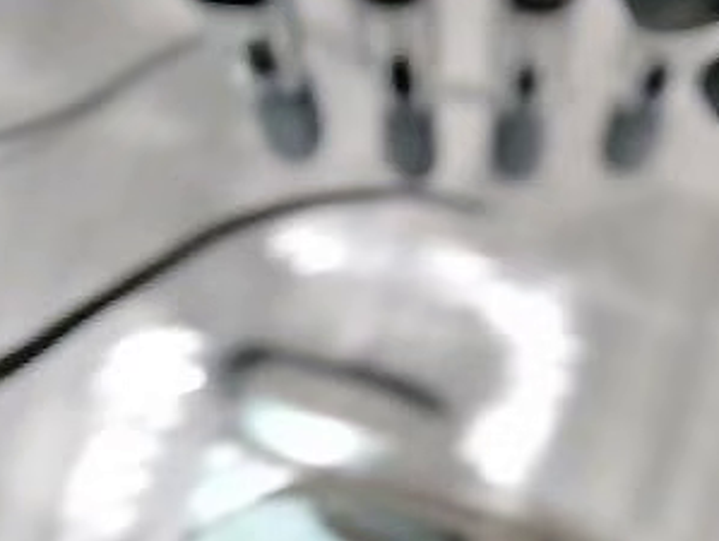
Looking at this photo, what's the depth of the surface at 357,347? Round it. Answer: 0.58 m.
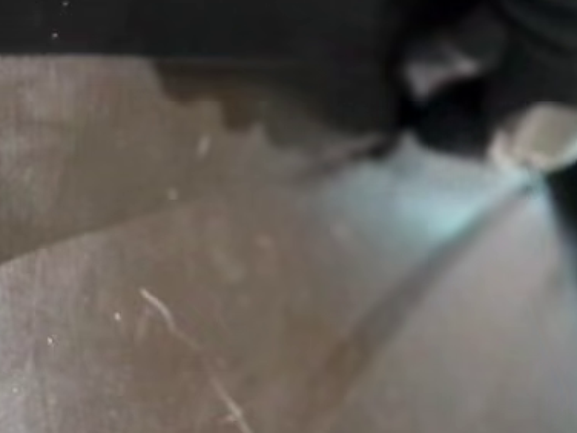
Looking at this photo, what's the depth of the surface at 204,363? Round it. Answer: 0.09 m.
